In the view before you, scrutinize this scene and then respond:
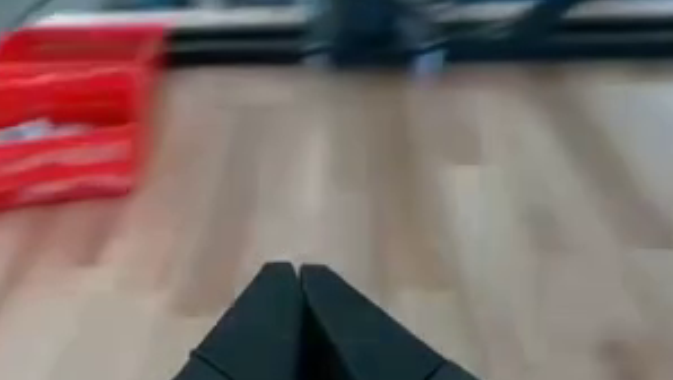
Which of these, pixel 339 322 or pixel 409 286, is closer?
pixel 339 322

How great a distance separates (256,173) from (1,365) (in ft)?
0.802

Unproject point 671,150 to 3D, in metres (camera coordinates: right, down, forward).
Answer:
(0.249, -0.030, 0.586)

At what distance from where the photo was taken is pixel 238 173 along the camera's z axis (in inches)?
22.16

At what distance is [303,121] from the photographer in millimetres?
645

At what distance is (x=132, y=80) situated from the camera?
1.941 feet

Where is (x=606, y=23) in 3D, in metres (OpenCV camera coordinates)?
(0.266, -0.166, 0.767)

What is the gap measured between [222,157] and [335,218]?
0.424ft

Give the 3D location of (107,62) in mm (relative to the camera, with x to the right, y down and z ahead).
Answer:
(-224, -124, 690)

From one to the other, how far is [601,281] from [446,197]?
0.401 ft

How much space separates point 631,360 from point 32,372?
310 mm

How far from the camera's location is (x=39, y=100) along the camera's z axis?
576 millimetres

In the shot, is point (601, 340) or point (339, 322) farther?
point (601, 340)

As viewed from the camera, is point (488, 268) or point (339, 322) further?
point (488, 268)

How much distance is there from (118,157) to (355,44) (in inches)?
11.85

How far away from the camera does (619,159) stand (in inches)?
22.69

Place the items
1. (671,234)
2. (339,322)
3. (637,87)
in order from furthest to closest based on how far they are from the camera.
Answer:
1. (637,87)
2. (671,234)
3. (339,322)

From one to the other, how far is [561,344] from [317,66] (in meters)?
0.431

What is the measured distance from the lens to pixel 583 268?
45.8cm

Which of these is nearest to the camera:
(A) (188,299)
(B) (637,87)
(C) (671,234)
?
(A) (188,299)

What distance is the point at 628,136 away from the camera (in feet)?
1.989

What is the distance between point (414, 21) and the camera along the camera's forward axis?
0.710m

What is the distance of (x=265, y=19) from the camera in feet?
2.667
